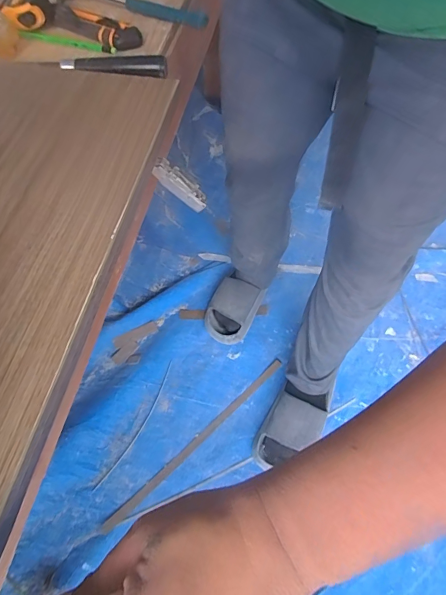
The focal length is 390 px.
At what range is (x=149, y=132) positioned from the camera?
0.368 metres

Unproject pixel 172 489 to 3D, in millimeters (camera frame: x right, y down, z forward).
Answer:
(-103, 393, 792)

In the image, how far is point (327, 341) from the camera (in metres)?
0.709

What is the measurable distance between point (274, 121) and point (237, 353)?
56.9cm

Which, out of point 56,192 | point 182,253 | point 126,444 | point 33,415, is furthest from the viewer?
point 182,253

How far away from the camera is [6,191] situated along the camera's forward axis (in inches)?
12.80

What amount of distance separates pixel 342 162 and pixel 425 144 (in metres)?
0.089

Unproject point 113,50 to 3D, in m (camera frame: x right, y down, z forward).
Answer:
(-0.143, -0.323, 0.506)

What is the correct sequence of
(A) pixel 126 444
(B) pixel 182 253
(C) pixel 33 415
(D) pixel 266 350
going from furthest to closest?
(B) pixel 182 253 > (D) pixel 266 350 > (A) pixel 126 444 > (C) pixel 33 415

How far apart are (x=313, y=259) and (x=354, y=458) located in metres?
0.957

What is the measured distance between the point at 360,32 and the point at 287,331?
2.305 feet

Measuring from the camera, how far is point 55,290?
272 mm

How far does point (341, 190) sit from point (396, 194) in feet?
0.221

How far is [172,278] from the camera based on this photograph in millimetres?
1064

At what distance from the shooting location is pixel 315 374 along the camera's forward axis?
77.3 cm

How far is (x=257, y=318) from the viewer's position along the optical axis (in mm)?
1017

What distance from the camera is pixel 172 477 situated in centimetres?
80.1

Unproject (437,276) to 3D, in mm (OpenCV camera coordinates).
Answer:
(601, -60, 1085)

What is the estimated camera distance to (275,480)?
7.64 inches

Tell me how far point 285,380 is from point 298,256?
42.0 centimetres

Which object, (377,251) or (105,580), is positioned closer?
(105,580)

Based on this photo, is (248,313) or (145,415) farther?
(248,313)

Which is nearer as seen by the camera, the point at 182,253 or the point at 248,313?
the point at 248,313
